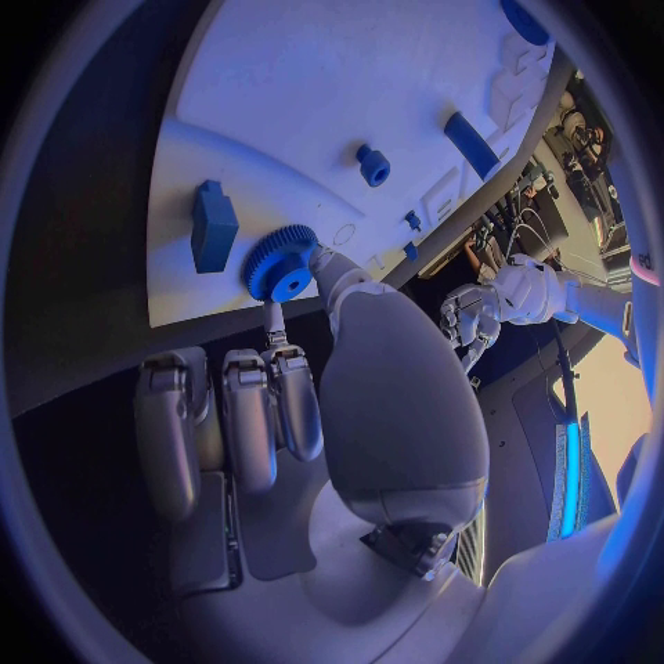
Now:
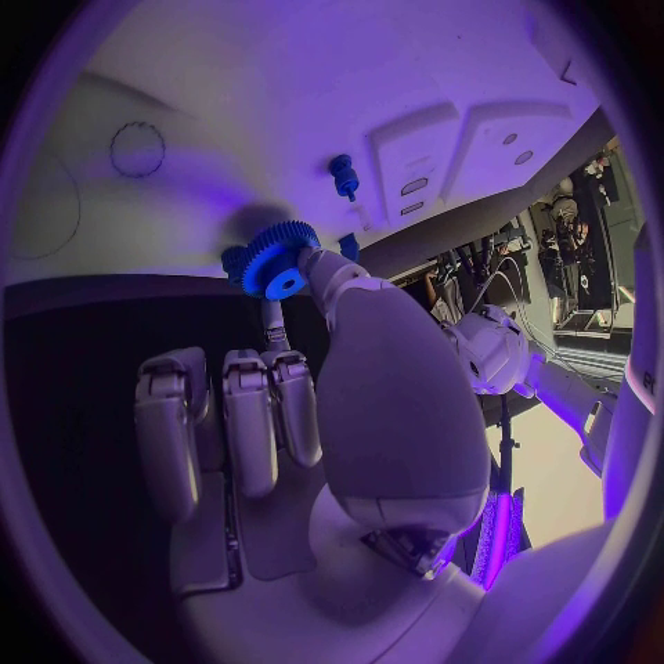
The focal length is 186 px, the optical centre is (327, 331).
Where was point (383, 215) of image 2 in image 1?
[428, 223]
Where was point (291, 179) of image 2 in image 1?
[388, 228]
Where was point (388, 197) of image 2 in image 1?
[430, 216]
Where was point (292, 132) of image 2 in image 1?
[393, 210]
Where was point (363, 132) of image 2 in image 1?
[418, 197]
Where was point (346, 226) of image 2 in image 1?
[408, 238]
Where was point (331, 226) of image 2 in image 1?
[401, 241]
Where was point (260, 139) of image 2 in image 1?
[382, 217]
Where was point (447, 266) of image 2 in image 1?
[483, 229]
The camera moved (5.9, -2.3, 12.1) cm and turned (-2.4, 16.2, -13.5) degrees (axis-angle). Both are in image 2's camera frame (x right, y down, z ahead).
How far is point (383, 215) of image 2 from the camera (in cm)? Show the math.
Same point in image 1: (428, 223)
Lens distortion: too large to triangulate
Depth by eye ≈ 17.5 cm
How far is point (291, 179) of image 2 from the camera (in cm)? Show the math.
Same point in image 1: (388, 228)
Lens distortion: too large to triangulate
Depth by eye ≈ 9.7 cm
